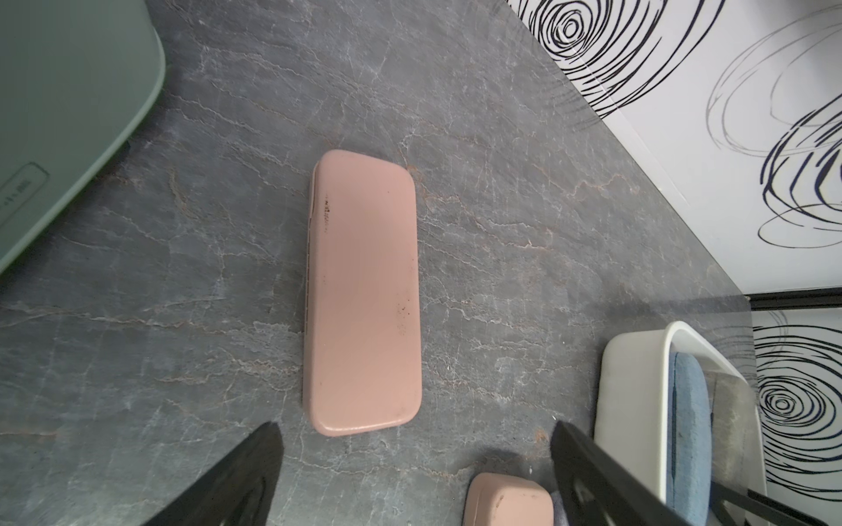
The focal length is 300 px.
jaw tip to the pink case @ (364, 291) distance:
10.0 centimetres
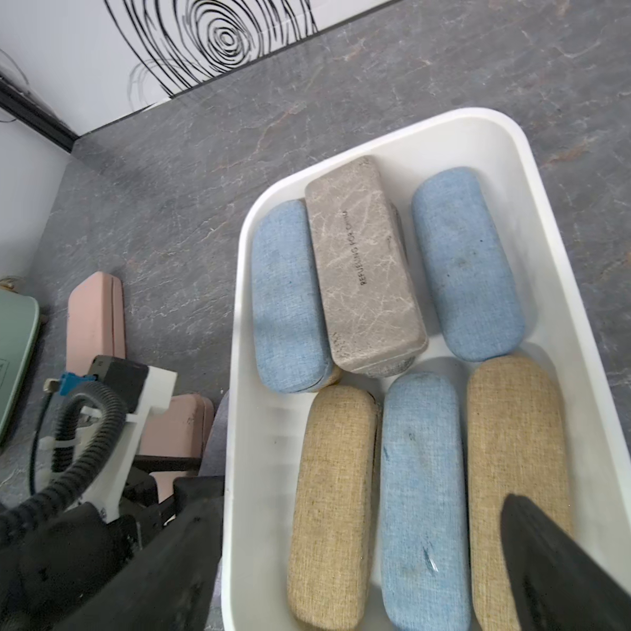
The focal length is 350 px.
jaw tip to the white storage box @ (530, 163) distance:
23.0 centimetres
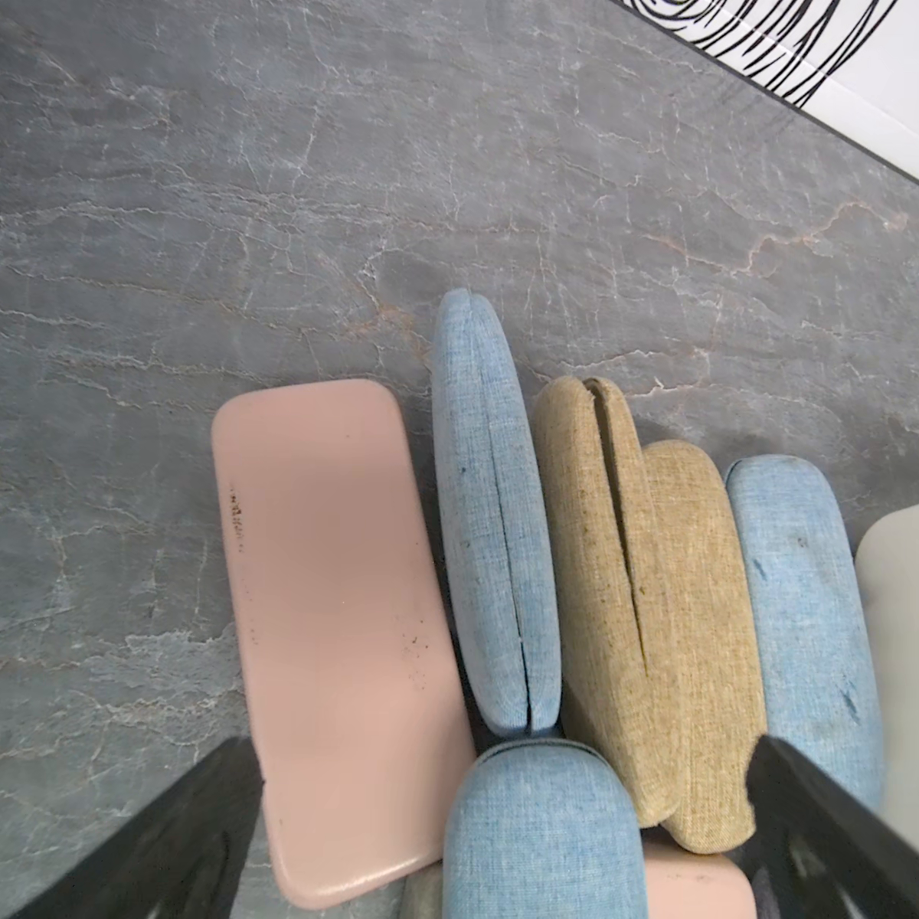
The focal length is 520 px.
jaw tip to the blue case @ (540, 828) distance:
7.2 centimetres
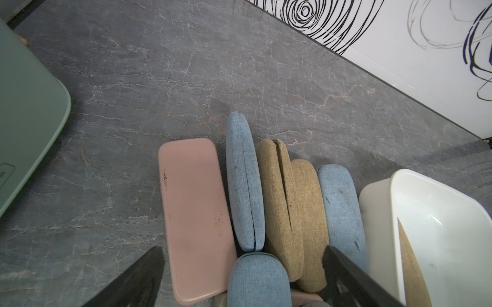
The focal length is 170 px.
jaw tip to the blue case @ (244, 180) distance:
9.7 centimetres
